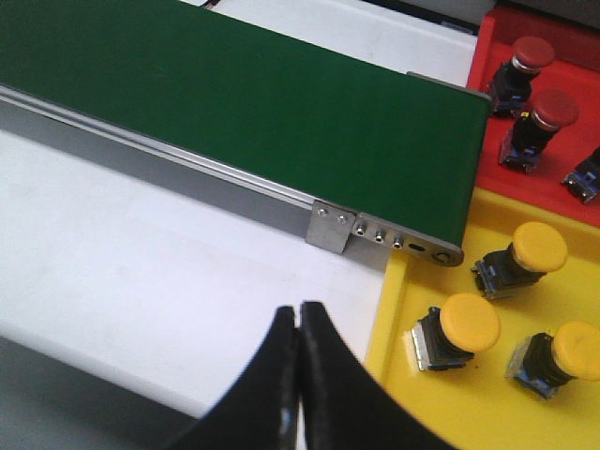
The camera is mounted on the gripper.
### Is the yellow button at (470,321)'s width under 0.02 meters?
no

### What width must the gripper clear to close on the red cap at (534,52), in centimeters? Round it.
about 3 centimeters

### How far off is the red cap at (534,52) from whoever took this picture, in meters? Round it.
about 0.42 meters

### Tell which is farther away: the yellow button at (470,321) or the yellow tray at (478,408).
the yellow tray

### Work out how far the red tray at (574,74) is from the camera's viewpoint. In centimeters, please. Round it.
about 52 centimeters

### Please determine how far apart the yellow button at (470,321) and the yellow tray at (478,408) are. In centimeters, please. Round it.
about 9 centimeters

